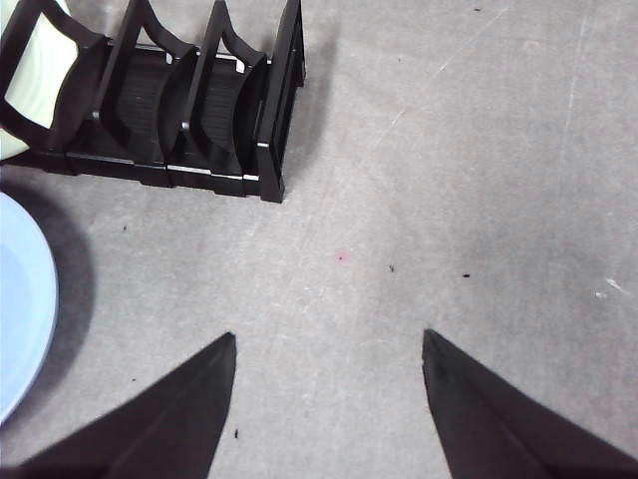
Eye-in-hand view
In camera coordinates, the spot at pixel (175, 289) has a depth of thirty-two centimetres.
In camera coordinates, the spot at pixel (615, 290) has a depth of thirty-two centimetres.
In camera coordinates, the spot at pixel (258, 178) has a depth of thirty-one centimetres.
